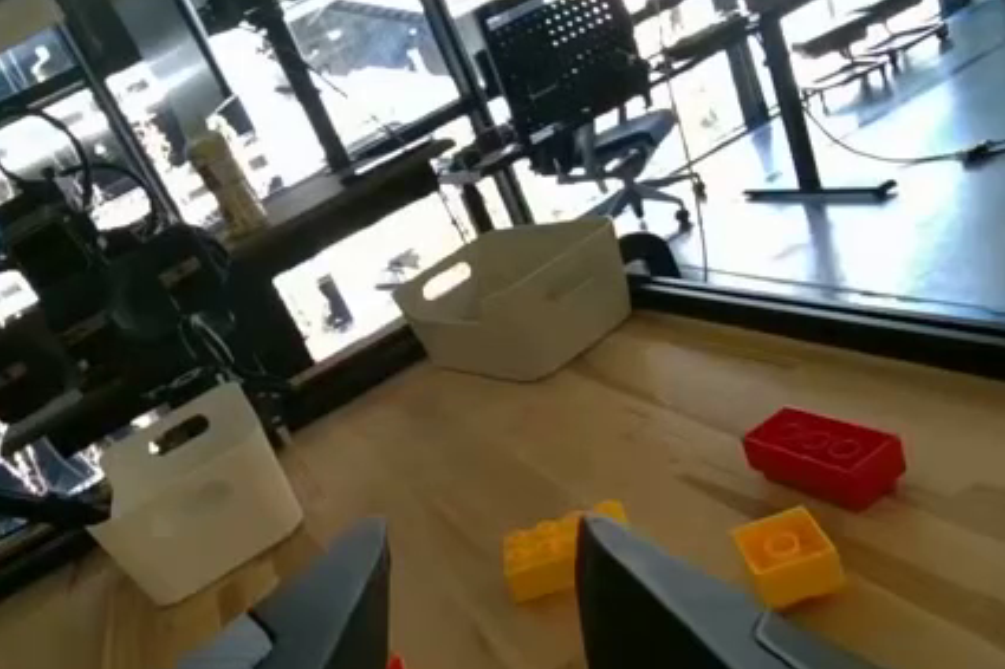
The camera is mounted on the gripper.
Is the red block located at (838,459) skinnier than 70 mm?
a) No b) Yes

b) Yes

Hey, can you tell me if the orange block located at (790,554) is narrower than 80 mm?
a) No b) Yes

b) Yes

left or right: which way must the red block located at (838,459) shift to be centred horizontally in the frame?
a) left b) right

a) left

